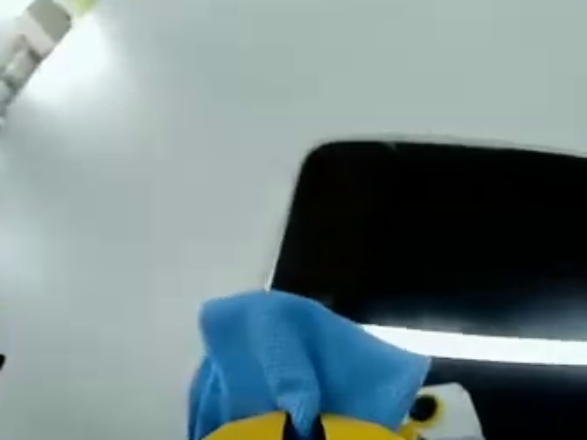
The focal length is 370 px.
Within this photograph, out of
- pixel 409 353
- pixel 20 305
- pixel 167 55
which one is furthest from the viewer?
pixel 167 55

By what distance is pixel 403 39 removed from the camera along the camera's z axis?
8.48 inches

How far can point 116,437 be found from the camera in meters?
0.148

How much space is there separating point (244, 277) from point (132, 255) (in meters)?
0.079

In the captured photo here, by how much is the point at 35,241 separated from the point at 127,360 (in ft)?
0.532

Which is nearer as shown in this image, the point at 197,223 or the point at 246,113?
the point at 197,223

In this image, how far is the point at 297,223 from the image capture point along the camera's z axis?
0.168 m

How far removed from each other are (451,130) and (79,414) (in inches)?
9.88

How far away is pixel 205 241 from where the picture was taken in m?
0.187

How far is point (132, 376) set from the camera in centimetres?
16.2

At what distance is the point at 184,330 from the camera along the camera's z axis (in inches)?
6.52

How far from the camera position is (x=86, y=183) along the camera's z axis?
0.258 meters

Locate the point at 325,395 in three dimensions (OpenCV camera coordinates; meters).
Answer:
(0.010, 0.055, 0.107)

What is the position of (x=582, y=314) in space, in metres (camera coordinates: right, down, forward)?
(0.111, 0.033, 0.106)

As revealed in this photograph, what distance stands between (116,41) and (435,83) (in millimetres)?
407

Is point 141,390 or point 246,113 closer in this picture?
point 141,390

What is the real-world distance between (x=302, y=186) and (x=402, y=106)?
72 millimetres

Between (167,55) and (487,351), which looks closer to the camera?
(487,351)

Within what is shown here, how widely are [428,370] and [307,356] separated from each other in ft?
0.134

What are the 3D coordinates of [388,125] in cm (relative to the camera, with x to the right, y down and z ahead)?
(4.9, -5.0, 18.4)

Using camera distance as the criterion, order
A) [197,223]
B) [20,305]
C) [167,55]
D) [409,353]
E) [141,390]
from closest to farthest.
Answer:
[409,353] → [141,390] → [197,223] → [20,305] → [167,55]

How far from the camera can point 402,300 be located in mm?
135

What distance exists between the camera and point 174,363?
0.158 m
